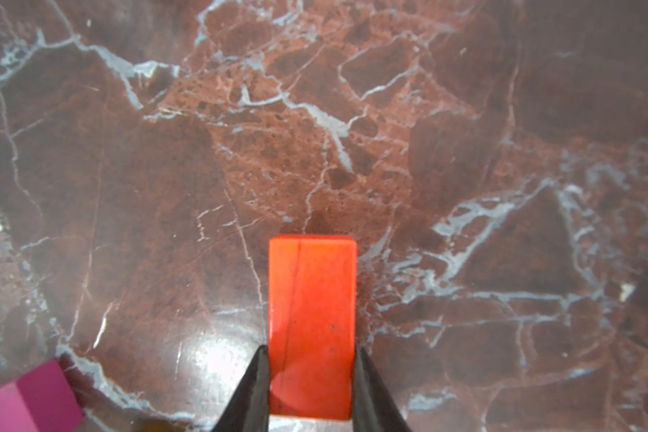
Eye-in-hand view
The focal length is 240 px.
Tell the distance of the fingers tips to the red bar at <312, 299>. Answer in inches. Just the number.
1.1
